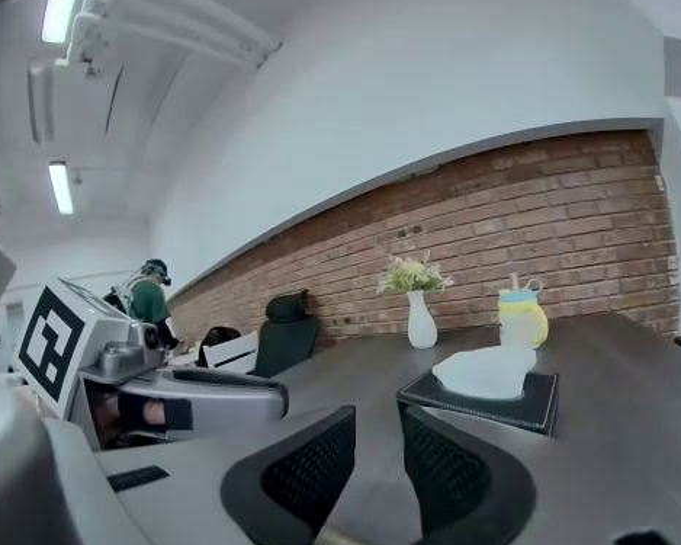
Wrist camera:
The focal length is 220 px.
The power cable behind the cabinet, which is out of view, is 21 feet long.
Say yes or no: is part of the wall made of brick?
Yes
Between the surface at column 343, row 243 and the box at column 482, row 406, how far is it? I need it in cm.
97.8
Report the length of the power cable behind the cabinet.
21 feet
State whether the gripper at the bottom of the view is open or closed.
Open
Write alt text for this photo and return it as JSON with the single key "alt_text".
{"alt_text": "Wrist-camera view of a dark table with a tissue box, a white vase of flowers and a yellow and blue cup in front of a brick wall"}
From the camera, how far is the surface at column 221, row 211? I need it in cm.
159.4
